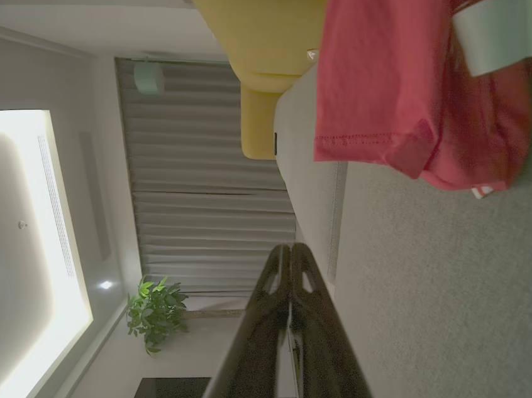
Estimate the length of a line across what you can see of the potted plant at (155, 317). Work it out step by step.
True size ~ 79.1 cm
Endpoints: (154, 353), (158, 281)
Size in pixels = sqrt((158 - 154)**2 + (353 - 281)**2) = 72 px
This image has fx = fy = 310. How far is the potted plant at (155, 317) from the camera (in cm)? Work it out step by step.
Depth = focal length * true size / size in pixels = 310 * 79.1 / 72 = 340.6 cm
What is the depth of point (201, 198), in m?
3.927
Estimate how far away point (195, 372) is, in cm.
311.7
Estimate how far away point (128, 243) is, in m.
4.028
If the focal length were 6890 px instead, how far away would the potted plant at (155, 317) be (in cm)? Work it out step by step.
Depth = focal length * true size / size in pixels = 6890 * 79.1 / 72 = 7569.4 cm
